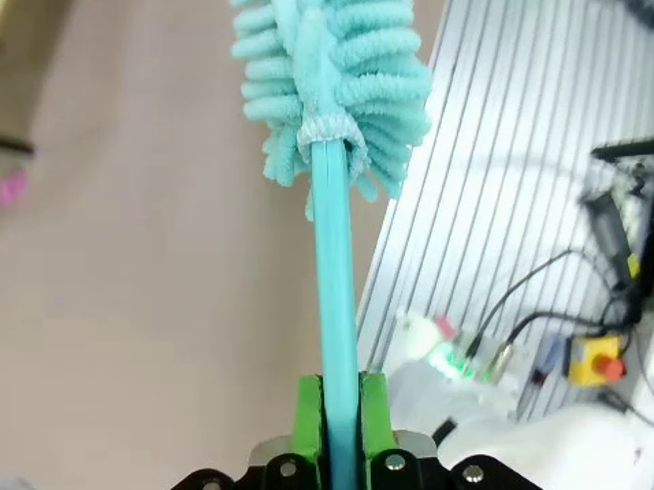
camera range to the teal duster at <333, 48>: 12.1cm
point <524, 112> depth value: 71.0cm
